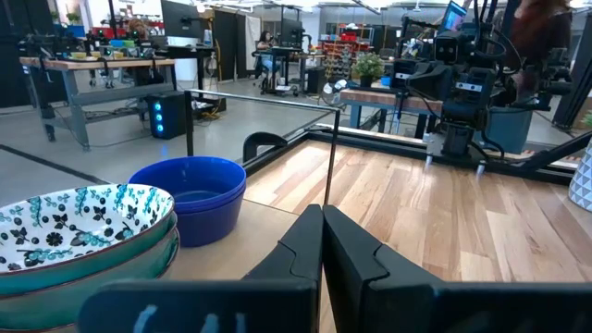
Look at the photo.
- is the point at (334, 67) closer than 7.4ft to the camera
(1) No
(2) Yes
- (1)
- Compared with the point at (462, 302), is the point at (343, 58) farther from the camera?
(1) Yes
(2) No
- (1)
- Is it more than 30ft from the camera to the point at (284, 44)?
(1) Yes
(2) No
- (2)
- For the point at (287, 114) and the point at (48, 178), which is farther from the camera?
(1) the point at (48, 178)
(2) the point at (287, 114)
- (2)
